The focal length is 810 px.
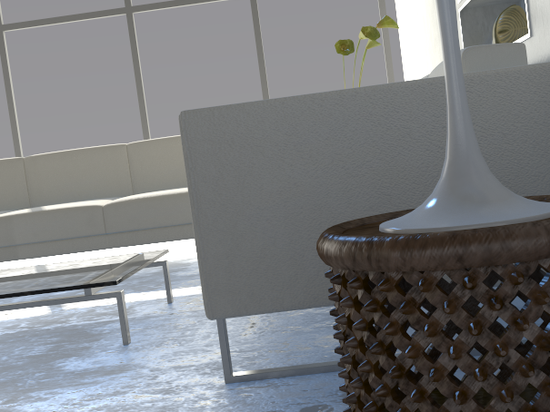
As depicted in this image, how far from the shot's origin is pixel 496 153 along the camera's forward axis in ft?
5.31

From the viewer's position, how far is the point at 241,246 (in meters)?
1.66

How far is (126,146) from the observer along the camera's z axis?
4315mm

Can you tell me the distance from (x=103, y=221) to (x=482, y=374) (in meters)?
2.95

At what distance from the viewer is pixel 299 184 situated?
1.65 m

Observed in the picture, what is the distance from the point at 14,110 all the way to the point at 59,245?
291 cm

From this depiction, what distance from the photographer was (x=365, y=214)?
1641 mm

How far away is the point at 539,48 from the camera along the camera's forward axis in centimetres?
192

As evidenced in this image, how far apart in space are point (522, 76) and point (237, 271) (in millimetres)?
697

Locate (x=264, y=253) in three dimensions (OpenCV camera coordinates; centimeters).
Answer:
(-2, 10, 166)

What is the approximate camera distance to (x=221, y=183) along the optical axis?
65.3 inches

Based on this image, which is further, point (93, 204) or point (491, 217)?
point (93, 204)

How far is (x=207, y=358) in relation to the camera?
6.53 feet

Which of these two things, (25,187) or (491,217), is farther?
(25,187)

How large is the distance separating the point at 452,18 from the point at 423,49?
2971mm

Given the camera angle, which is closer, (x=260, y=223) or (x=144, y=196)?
(x=260, y=223)

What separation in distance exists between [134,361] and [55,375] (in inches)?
7.8

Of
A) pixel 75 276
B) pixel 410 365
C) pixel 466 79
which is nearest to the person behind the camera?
pixel 410 365

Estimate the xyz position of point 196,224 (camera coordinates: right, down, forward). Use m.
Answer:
(-0.16, 0.04, 1.67)

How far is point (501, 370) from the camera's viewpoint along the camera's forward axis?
53.9 inches

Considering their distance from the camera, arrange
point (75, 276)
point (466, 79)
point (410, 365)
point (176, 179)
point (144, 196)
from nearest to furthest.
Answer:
point (410, 365)
point (466, 79)
point (75, 276)
point (144, 196)
point (176, 179)

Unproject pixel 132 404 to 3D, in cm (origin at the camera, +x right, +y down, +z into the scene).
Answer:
(-30, 41, 168)

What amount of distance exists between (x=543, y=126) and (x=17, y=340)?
5.77ft
